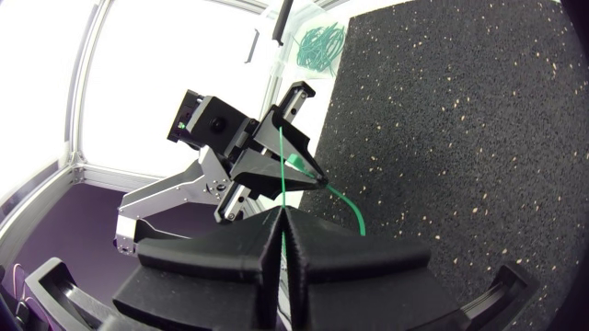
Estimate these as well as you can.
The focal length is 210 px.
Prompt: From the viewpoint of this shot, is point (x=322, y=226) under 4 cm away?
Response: No

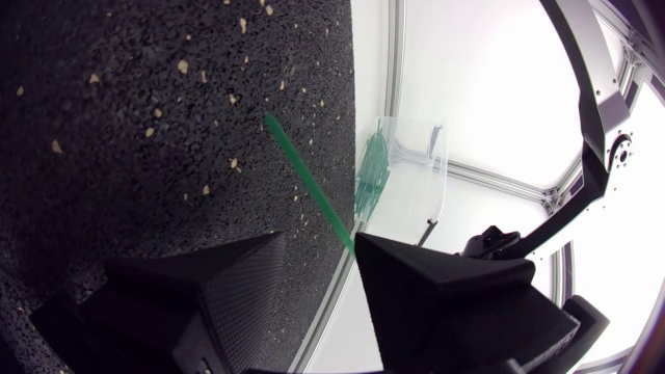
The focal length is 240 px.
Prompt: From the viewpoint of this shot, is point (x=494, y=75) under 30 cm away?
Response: No

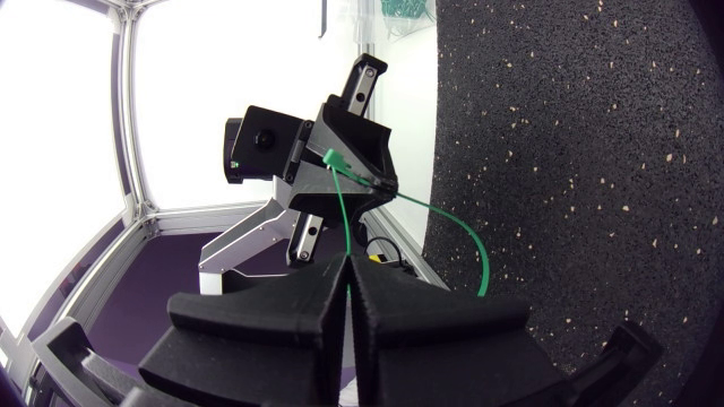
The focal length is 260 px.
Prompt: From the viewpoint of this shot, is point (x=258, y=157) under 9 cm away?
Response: No

